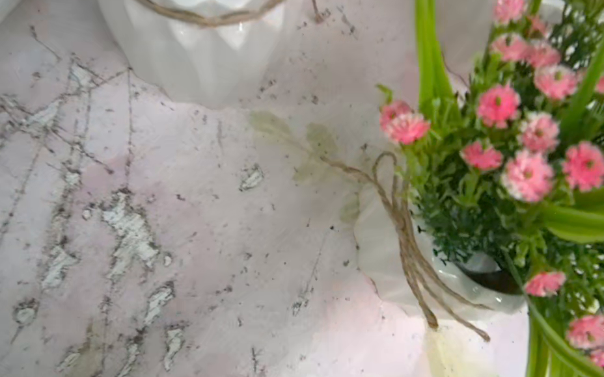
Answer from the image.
**Question:** Which lies at a shorter distance from the camera: the spot at pixel (x=360, y=288) or the spot at pixel (x=522, y=129)?
**Answer:** The spot at pixel (x=522, y=129) is the nearer one.

**Question:** Which lies at a shorter distance from the camera: the spot at pixel (x=537, y=189) or the spot at pixel (x=454, y=196)?
**Answer:** The spot at pixel (x=537, y=189) is the nearer one.

**Question:** Which lies at a shorter distance from the camera: the spot at pixel (x=242, y=140) or the spot at pixel (x=571, y=320)?
**Answer:** The spot at pixel (x=571, y=320) is the nearer one.

